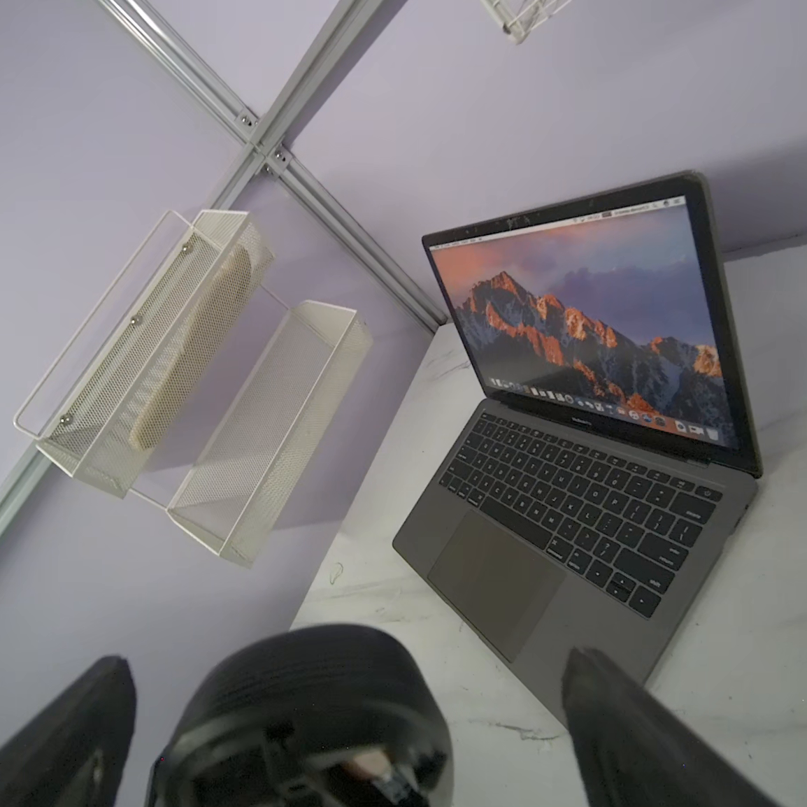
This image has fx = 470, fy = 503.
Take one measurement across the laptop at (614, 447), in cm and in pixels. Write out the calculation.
Physical size ≈ 33.4 cm
Edge pixels: (428, 484), (751, 421)
Size in the image = √((751 − 428)² + (484 − 421)²) = 329 px
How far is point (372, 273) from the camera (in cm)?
80.1
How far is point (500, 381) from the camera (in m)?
0.552
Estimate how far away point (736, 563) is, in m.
0.319
